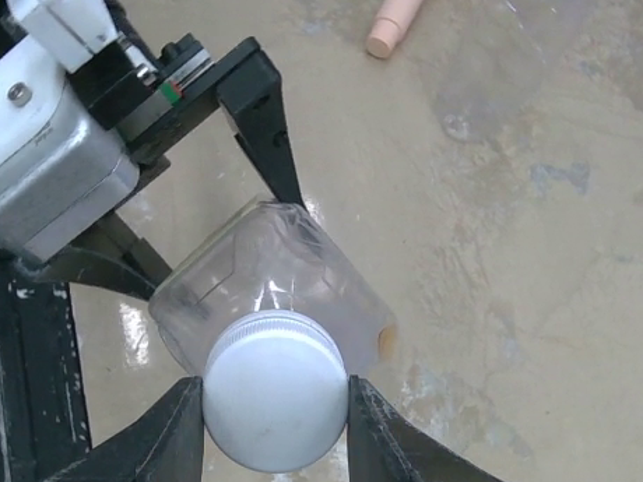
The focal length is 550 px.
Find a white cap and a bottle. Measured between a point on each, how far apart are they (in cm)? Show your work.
White cap: pixel (276, 379), depth ≈ 13.4 cm
Bottle: pixel (527, 21), depth ≈ 52.0 cm
Offset in the image plane ≈ 38.4 cm
Depth offset = 52.0 − 13.4 = 38.6 cm
Straight-line distance = √(offset in the image plane² + depth offset²) = √(38.4² + 38.6²) = 54.4 cm
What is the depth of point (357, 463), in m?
0.118
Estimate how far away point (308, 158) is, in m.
0.485
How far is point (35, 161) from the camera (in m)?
0.134
